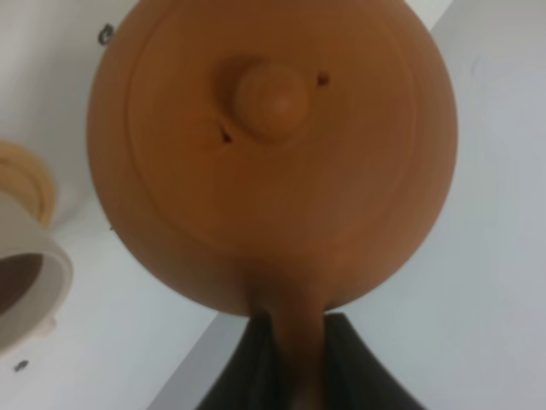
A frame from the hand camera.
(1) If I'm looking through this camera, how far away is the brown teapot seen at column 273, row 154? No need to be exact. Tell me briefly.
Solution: About 0.12 m.
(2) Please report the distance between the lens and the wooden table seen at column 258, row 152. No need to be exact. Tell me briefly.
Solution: This photo doesn't show any wooden table.
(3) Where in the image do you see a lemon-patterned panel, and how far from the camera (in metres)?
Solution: I can't answer that: there isn't a lemon-patterned panel in the photo.
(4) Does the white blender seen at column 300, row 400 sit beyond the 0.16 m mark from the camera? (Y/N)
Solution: I'd need a view that shows the white blender, and this one doesn't.
